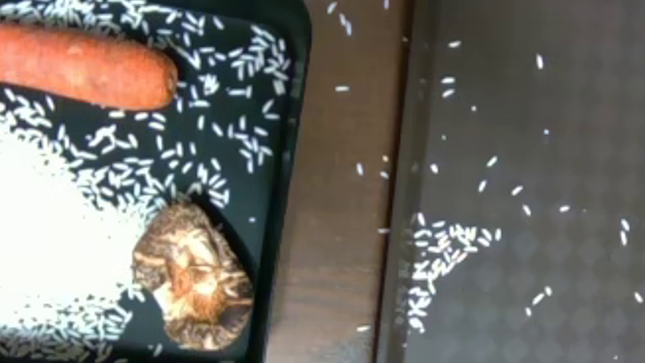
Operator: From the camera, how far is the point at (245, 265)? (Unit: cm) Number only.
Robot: 30.7
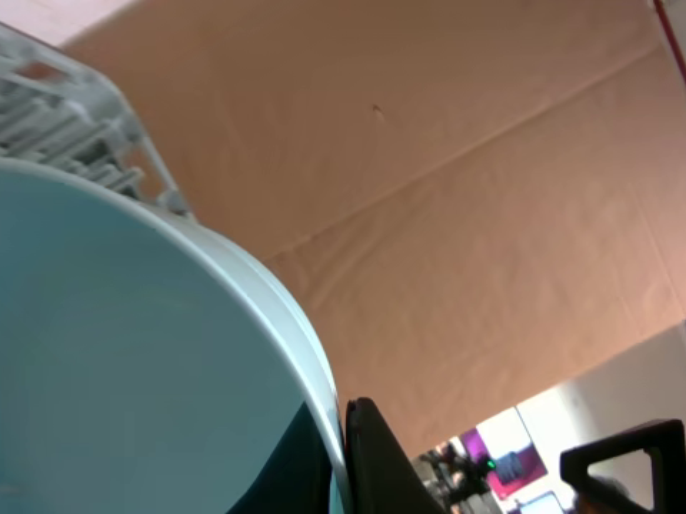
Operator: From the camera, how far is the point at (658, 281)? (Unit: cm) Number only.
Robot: 72.3
